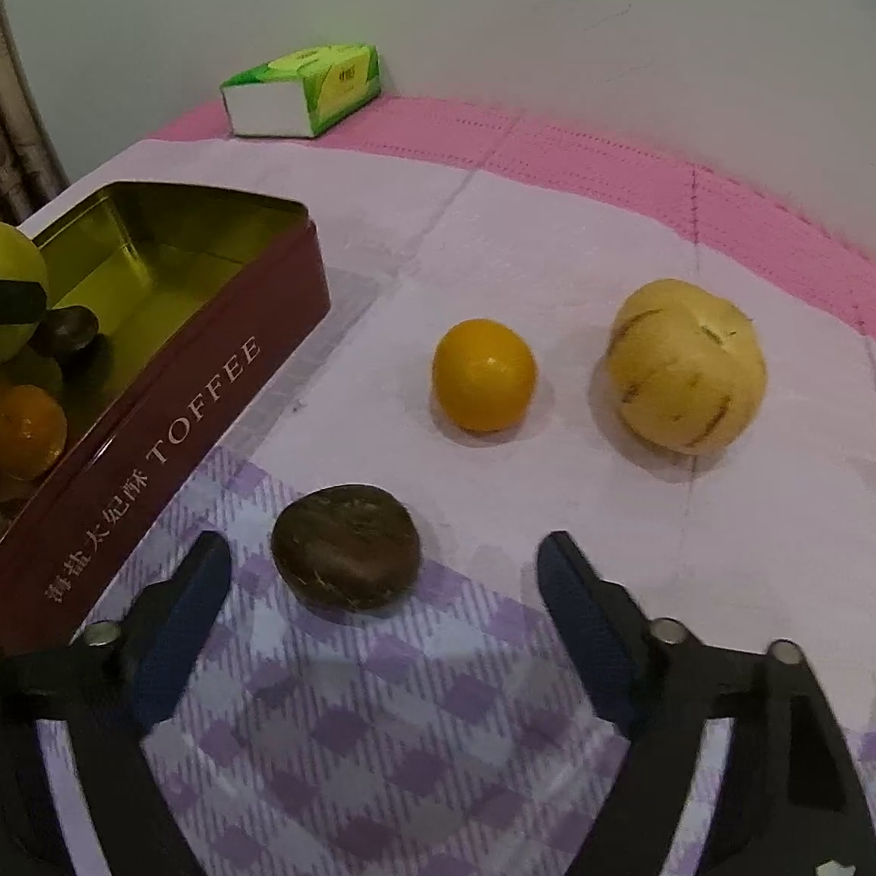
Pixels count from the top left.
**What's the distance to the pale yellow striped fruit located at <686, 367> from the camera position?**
Approximately 11.9 centimetres.

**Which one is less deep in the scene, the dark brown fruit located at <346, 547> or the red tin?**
The dark brown fruit, it seems.

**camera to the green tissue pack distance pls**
About 30.7 centimetres from the camera.

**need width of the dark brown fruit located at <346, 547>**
4.1 centimetres wide.

